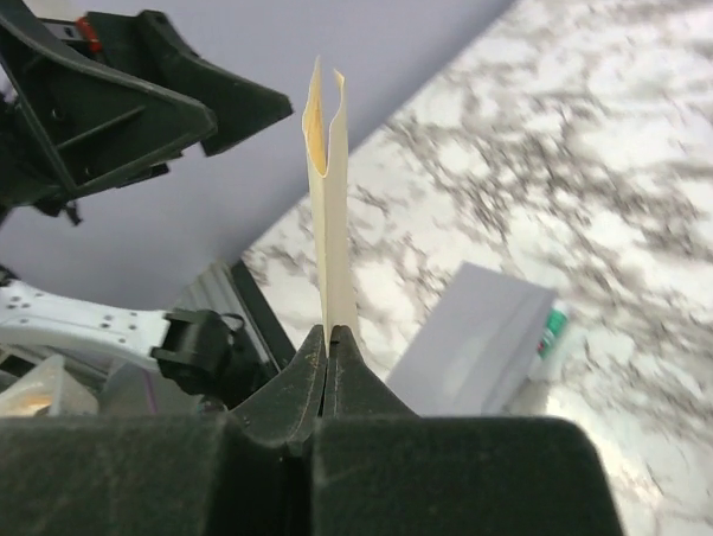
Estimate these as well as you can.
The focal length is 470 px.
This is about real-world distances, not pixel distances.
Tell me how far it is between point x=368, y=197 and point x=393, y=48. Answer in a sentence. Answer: Measured point to point, point x=368, y=197 and point x=393, y=48 are 28.2 cm apart.
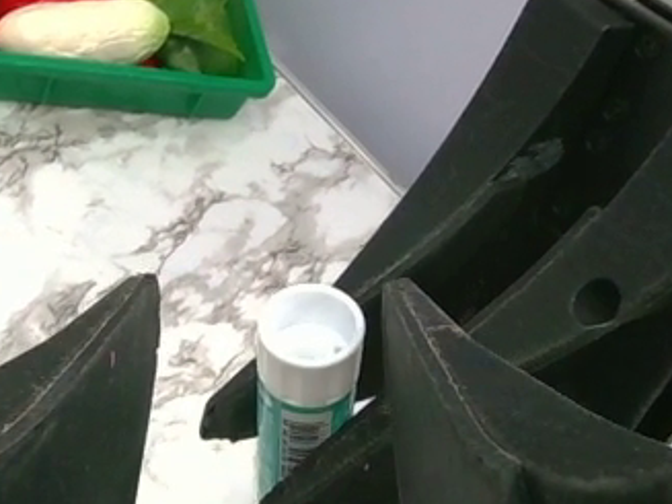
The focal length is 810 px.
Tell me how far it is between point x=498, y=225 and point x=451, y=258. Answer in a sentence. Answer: Measured point to point, point x=498, y=225 and point x=451, y=258 are 1.3 cm apart.
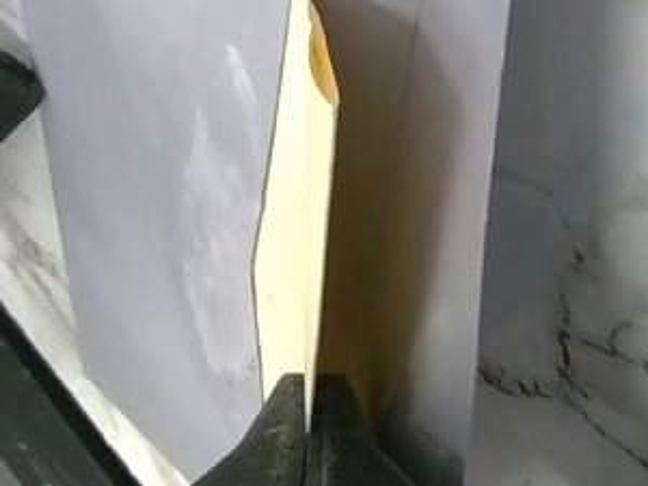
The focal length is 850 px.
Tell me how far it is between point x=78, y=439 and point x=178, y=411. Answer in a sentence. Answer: Measured point to point, point x=78, y=439 and point x=178, y=411 are 11.8 cm apart.
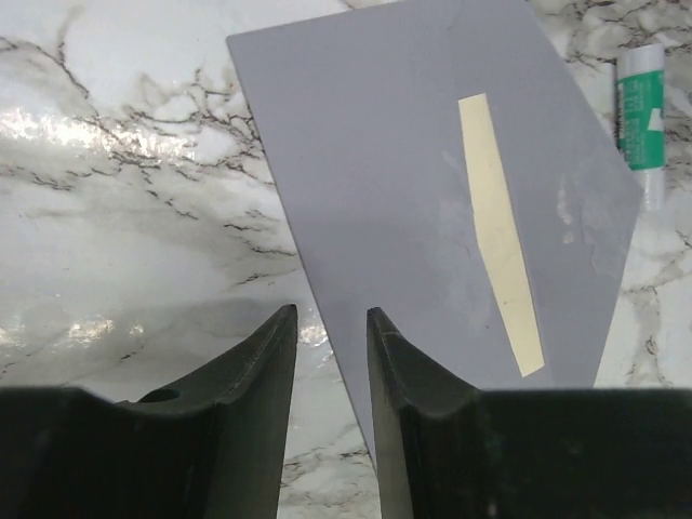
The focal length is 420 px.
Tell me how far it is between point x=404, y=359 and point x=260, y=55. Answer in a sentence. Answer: Measured point to point, point x=404, y=359 and point x=260, y=55 are 12.5 cm apart.
